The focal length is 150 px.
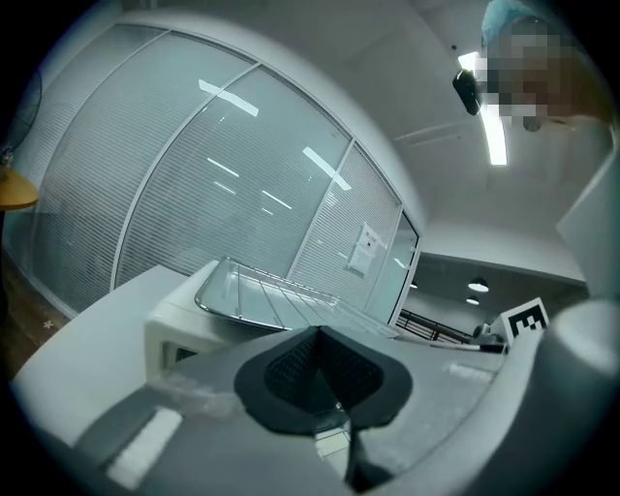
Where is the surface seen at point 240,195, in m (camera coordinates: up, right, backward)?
(0.332, -0.440, -0.789)

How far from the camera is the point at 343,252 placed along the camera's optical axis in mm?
1248

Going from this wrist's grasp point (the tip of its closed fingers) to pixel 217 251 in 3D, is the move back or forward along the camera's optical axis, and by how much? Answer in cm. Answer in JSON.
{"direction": "forward", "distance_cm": 65.1}

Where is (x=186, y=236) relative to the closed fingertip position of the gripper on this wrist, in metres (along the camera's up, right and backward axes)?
(0.130, -0.721, -0.552)

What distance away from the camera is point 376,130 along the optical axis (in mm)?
1346

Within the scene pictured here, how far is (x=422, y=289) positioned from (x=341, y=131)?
194.57 inches

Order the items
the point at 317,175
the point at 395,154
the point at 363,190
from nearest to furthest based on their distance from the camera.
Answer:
the point at 317,175, the point at 363,190, the point at 395,154

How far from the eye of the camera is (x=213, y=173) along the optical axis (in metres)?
0.69

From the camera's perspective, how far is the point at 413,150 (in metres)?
1.66

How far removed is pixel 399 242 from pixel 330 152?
1447mm

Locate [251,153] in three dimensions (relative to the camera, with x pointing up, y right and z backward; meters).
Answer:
(0.610, -0.394, -0.776)

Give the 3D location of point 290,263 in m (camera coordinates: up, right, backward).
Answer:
(-0.094, -0.168, -1.006)

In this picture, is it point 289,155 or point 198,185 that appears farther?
point 289,155

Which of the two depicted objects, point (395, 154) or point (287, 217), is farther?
point (395, 154)

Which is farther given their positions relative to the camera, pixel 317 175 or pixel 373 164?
pixel 373 164

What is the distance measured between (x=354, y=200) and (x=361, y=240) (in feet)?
1.27

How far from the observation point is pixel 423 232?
215.0 cm

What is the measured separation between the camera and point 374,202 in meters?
1.40

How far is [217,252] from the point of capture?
0.76 meters

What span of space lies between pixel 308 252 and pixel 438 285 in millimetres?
4777

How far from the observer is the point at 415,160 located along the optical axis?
5.833ft

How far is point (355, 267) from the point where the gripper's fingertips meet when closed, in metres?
1.30

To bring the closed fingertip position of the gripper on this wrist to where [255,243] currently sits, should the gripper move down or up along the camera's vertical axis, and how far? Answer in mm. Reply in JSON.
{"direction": "up", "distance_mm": 96}

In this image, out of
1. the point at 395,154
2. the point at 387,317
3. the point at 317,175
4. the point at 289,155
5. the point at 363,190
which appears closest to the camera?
the point at 289,155

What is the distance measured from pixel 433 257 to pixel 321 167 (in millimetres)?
2280

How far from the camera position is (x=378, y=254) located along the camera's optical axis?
1.52 meters

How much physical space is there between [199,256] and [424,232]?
2.98 metres
